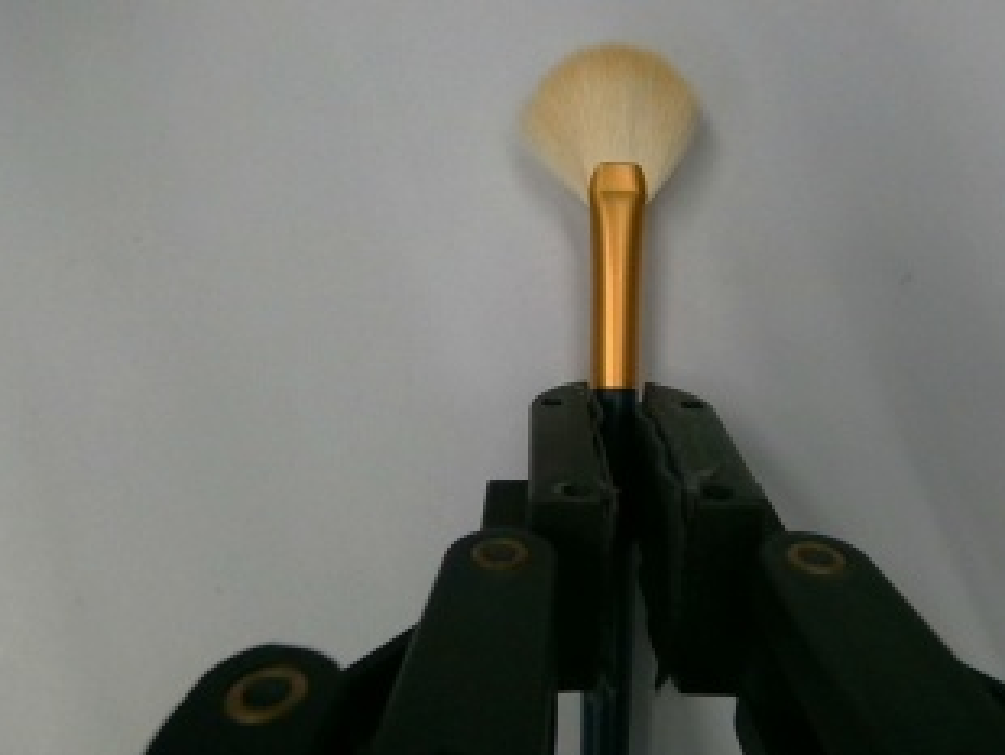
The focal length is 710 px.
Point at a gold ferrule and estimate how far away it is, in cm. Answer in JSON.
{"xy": [617, 176], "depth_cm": 8.9}
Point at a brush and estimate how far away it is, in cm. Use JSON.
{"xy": [607, 121], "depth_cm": 9.1}
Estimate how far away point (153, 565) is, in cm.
11.5
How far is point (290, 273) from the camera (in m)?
0.121
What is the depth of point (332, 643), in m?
0.111
